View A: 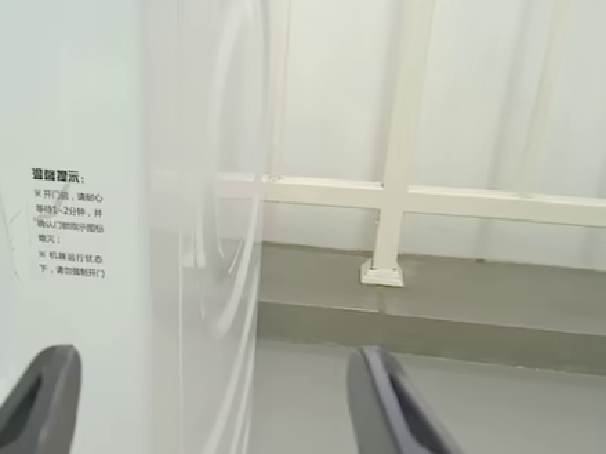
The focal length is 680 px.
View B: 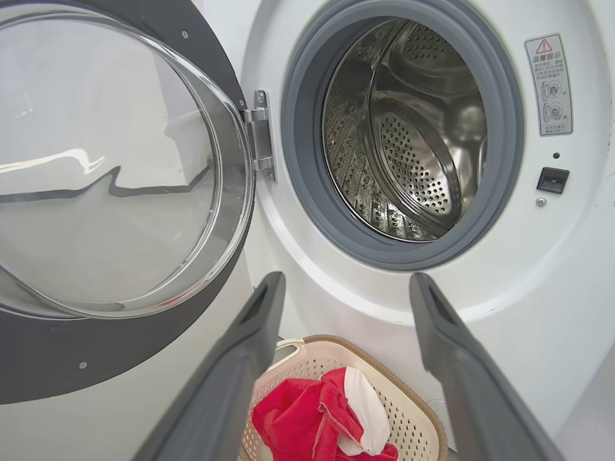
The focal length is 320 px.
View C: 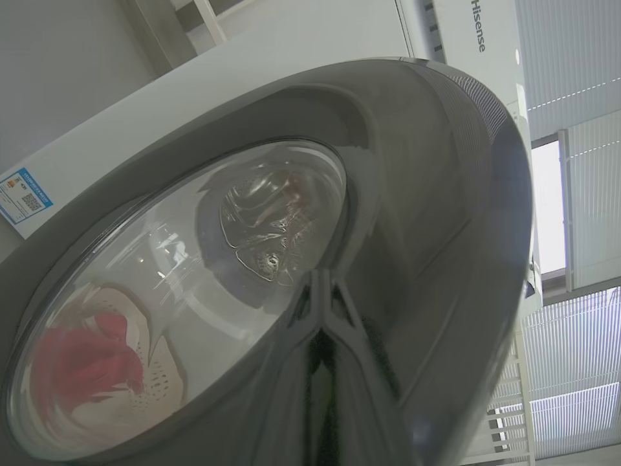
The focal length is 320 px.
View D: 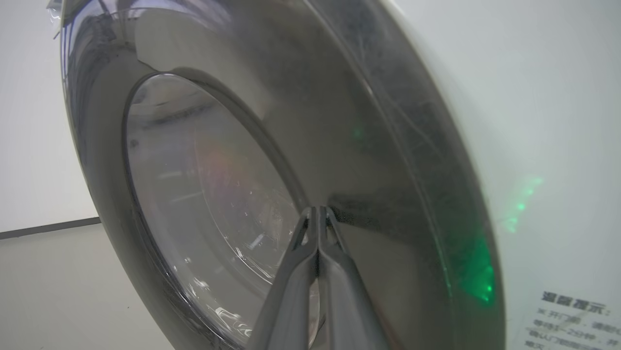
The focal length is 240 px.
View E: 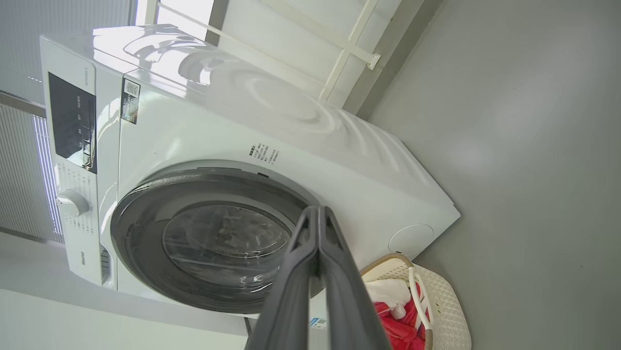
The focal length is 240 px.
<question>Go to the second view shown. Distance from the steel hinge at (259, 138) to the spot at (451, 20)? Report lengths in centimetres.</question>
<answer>Around 30.8 centimeters</answer>
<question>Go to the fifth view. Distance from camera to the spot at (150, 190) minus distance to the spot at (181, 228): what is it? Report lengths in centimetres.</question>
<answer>Around -11.2 centimeters</answer>
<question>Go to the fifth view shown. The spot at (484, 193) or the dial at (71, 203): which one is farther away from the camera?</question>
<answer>The spot at (484, 193)</answer>
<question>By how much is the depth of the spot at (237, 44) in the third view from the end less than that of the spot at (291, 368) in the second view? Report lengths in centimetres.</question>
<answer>16.8 centimeters</answer>
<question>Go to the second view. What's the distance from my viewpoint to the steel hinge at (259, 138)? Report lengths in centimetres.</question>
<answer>Around 49.5 centimeters</answer>
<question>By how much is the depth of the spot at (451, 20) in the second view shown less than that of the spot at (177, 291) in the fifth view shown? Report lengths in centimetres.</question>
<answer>30.0 centimeters</answer>
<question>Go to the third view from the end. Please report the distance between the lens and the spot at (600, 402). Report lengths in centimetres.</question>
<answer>Around 175.3 centimeters</answer>
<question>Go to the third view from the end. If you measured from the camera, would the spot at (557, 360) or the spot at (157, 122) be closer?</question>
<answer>The spot at (157, 122)</answer>
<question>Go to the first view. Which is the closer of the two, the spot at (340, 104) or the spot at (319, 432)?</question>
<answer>The spot at (319, 432)</answer>
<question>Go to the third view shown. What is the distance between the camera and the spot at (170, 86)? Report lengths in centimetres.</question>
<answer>Around 39.3 centimeters</answer>
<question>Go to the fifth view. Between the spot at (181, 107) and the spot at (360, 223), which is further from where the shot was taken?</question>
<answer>The spot at (360, 223)</answer>
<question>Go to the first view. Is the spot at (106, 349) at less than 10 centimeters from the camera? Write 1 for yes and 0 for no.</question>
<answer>0</answer>
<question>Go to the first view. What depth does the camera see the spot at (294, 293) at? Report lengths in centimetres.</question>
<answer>Around 109.9 centimeters</answer>
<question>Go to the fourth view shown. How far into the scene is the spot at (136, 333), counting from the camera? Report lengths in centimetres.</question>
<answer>Around 66.9 centimeters</answer>
